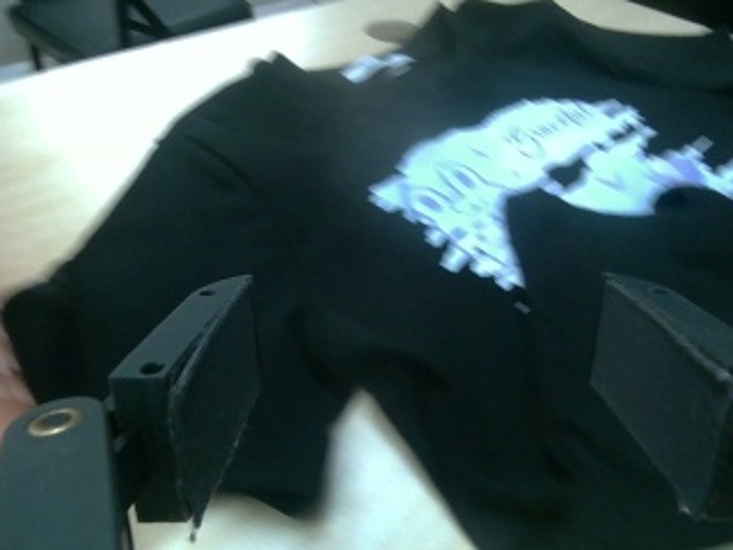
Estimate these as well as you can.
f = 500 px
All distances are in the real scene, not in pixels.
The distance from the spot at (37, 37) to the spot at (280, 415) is 114.4 cm.
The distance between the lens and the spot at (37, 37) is 97.9 cm.
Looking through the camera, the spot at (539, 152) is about 29.4 cm away.
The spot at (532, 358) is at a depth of 19.6 cm.
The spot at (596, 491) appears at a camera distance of 15.6 cm.
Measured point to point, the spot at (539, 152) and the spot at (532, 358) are 15.0 cm apart.
